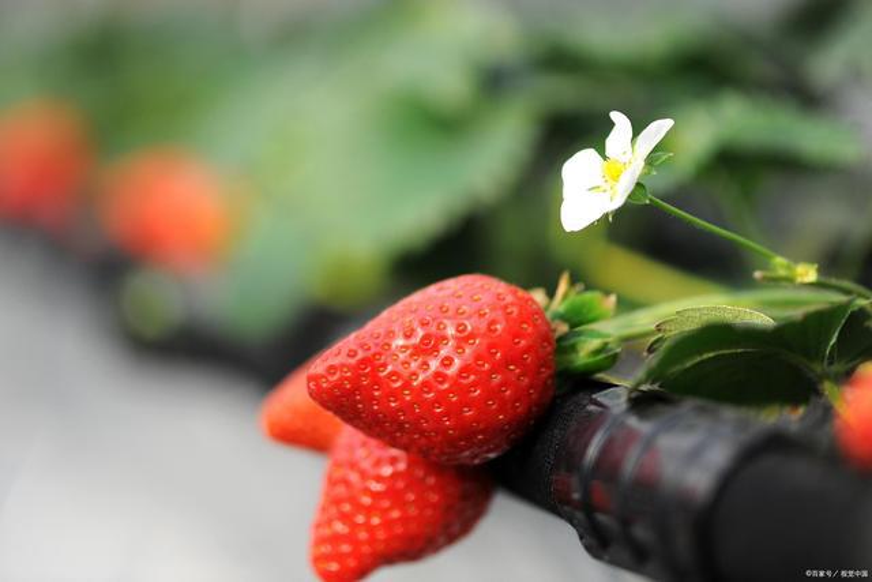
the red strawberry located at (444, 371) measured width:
32 mm
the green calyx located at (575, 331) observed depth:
310 mm
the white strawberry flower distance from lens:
298 mm
